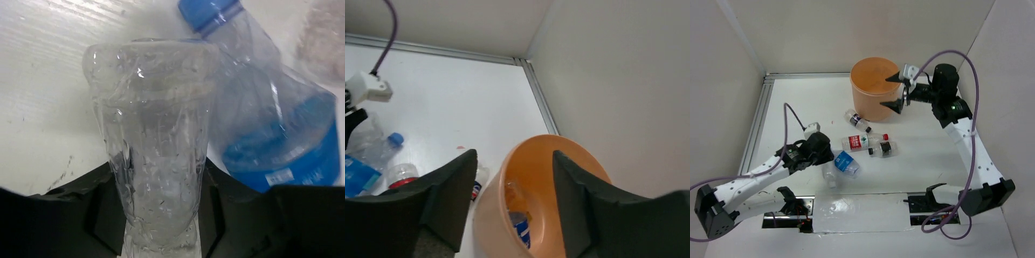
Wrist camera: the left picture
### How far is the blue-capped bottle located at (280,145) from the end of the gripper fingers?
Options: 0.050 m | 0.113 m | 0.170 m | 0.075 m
0.075 m

